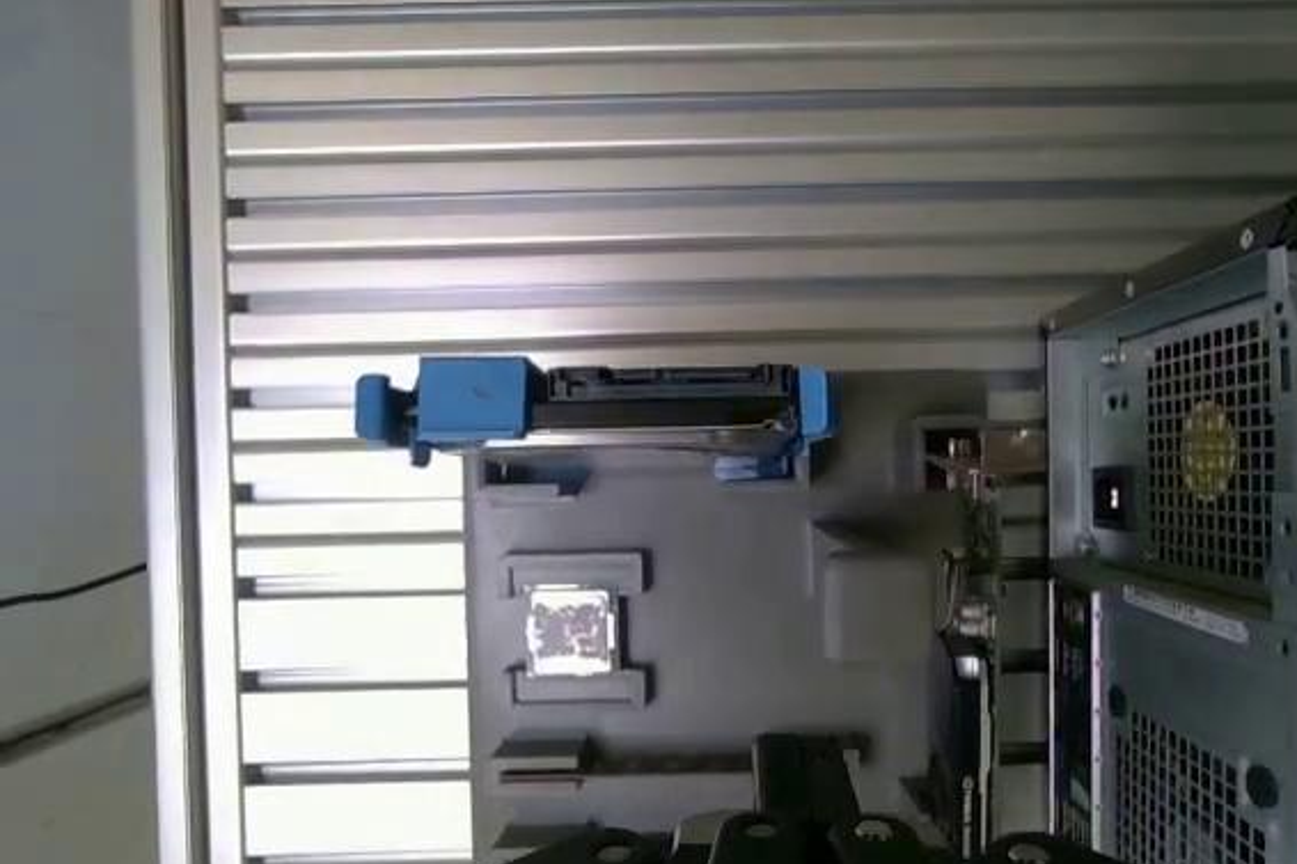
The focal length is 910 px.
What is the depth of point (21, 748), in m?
0.52
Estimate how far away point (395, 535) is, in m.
0.38
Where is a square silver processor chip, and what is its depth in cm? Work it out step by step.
Location: (574, 622)
Edges: (525, 631), (615, 631)
Span in pixels = 615 - 525 = 90 px
Real span: about 3.5 cm
Depth = focal length * real span / span in pixels = 910 * 3.5 / 90 = 35.4 cm
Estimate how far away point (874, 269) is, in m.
0.38
